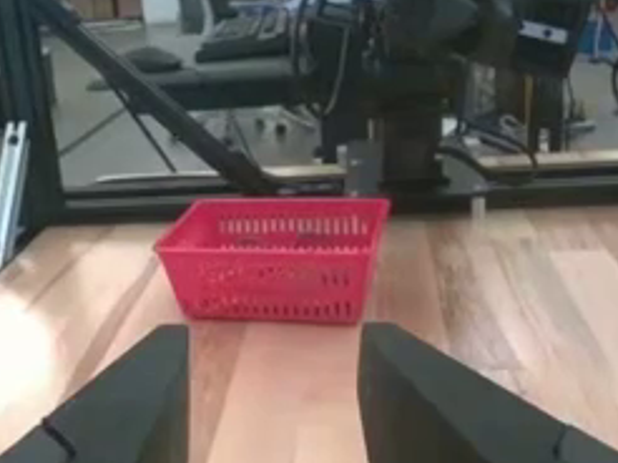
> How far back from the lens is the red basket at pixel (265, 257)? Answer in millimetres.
539 mm
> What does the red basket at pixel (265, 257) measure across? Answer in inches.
5.6 in
